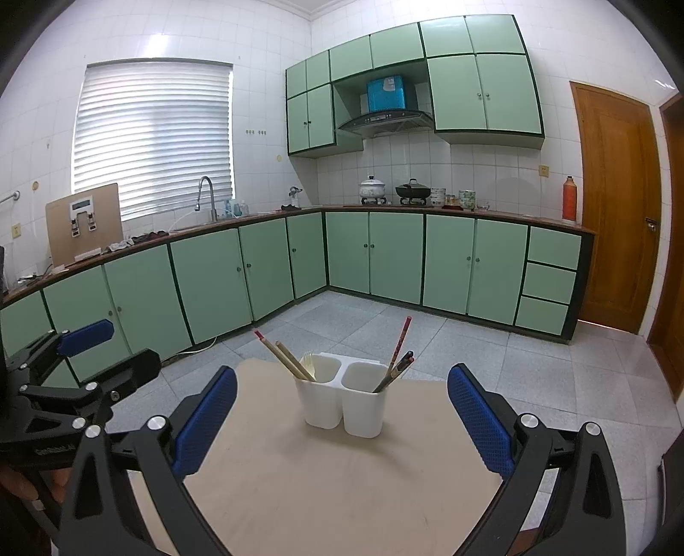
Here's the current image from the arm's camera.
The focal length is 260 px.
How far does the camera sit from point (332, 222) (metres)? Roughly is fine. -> 2.23 m
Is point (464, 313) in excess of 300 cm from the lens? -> no
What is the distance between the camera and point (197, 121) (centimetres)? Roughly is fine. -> 160 cm
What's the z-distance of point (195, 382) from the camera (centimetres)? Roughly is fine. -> 124 cm
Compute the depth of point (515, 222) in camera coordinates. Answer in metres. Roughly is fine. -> 1.32 m
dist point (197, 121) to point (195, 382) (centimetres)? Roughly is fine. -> 200 cm
